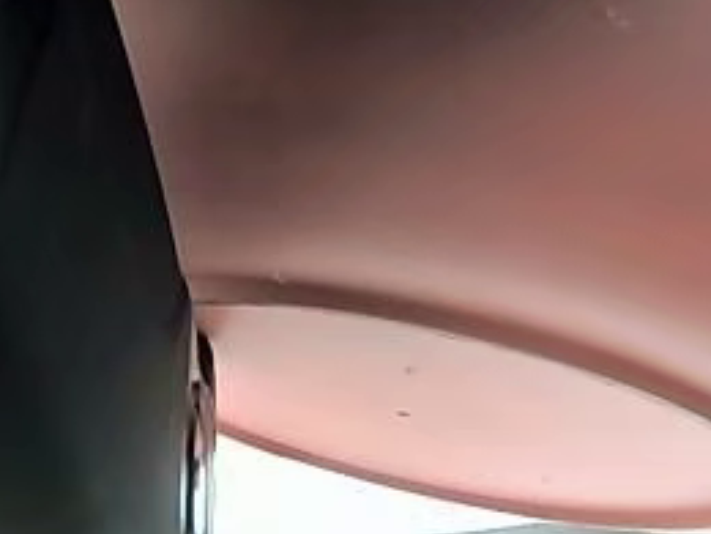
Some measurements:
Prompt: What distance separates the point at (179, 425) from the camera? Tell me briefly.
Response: 0.085 metres or so.

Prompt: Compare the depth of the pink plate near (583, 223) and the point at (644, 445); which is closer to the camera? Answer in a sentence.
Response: The pink plate near (583, 223) is in front.

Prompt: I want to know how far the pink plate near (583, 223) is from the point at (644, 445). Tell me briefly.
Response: Roughly 0.076 metres in a straight line.

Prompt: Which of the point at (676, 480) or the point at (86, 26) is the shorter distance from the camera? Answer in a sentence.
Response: The point at (86, 26) is nearer the lens.

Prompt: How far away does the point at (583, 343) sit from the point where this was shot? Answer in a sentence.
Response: It's roughly 0.091 metres from the lens.

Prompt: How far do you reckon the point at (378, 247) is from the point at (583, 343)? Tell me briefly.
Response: 0.024 metres or so.

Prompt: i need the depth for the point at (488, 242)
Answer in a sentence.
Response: I'd estimate 0.085 metres.

